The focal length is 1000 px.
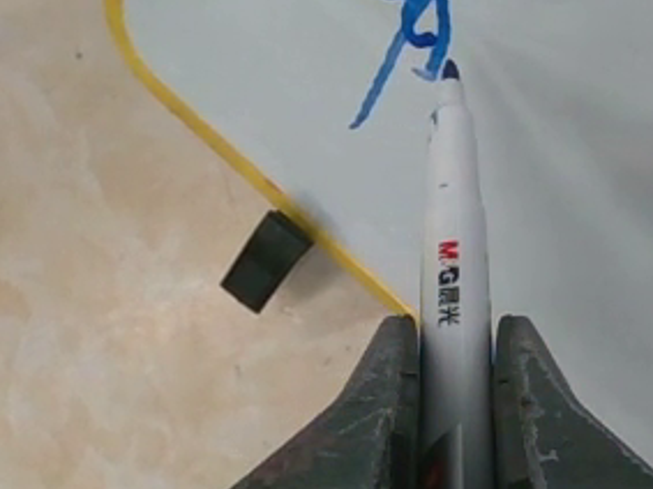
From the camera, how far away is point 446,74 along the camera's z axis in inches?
7.41

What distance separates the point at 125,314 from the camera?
30.0 cm

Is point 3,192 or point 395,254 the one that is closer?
point 395,254

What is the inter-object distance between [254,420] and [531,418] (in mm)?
199

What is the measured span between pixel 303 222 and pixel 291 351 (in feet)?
0.143

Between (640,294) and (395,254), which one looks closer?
(640,294)

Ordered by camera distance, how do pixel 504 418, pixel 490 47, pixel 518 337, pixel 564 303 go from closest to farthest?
1. pixel 504 418
2. pixel 518 337
3. pixel 490 47
4. pixel 564 303

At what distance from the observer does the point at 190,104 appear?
0.868ft

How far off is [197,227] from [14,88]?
68mm

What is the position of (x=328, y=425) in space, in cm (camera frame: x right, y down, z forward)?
(0.1, 1.8, 10.1)

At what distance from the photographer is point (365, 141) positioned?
224 mm

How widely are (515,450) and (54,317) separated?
23.2 cm

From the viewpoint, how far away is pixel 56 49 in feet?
0.997

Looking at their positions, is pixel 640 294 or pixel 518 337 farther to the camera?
pixel 640 294

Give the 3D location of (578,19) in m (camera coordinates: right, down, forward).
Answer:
(0.043, -0.038, 0.165)

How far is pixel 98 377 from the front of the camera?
0.302 metres

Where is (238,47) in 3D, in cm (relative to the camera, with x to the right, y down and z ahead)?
(-1.9, -4.6, 23.5)

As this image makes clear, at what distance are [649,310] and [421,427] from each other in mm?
113

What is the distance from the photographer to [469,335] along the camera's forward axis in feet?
0.403

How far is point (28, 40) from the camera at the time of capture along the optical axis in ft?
1.003

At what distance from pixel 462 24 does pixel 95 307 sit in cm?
16.0

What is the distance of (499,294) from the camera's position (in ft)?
0.736

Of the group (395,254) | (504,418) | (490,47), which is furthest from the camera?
(395,254)
